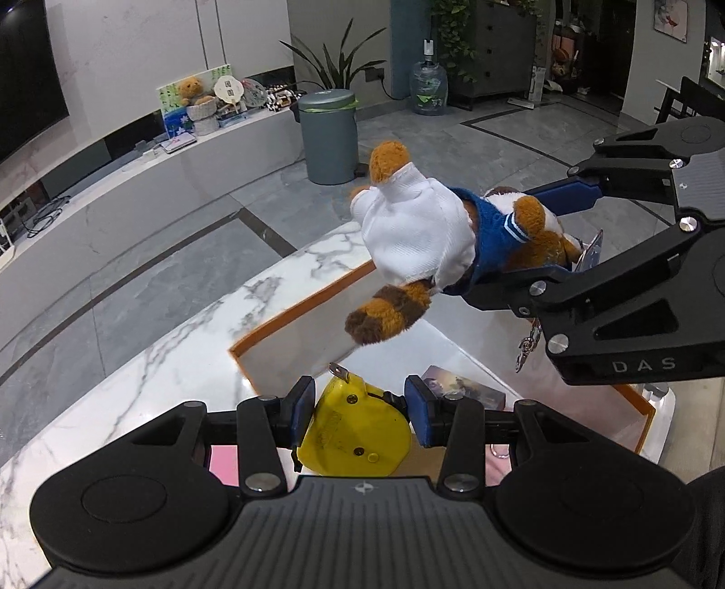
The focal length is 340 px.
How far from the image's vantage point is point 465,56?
1.844 m

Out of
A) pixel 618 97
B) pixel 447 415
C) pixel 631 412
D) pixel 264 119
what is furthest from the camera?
pixel 618 97

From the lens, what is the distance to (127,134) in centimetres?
114.8

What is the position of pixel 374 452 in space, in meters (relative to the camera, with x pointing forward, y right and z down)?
(0.126, 0.004, 0.059)

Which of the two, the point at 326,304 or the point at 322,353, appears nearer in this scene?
the point at 326,304

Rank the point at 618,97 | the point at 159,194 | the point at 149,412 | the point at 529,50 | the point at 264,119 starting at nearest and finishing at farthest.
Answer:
the point at 149,412 < the point at 159,194 < the point at 264,119 < the point at 529,50 < the point at 618,97

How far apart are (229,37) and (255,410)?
177.9 centimetres

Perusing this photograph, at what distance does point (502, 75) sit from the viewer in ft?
7.048

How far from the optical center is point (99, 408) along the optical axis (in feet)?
1.063

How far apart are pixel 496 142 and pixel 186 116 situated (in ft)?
5.608

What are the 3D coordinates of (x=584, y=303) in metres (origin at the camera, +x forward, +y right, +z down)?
(0.086, 0.066, 0.000)

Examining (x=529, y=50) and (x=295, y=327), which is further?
(x=529, y=50)

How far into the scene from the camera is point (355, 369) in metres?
0.356

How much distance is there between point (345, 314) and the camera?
328 mm

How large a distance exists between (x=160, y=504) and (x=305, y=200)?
140.0 centimetres

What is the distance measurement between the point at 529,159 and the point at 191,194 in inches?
68.81

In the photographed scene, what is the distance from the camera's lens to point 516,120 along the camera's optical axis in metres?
2.101

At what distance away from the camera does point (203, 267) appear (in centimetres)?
110.8

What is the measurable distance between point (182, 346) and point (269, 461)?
38.5 cm

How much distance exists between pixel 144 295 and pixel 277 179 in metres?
0.822

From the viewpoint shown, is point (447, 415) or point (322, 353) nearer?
point (447, 415)

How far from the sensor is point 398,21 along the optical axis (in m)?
1.633

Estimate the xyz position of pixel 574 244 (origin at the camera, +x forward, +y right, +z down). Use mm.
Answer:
(134, 98, -28)
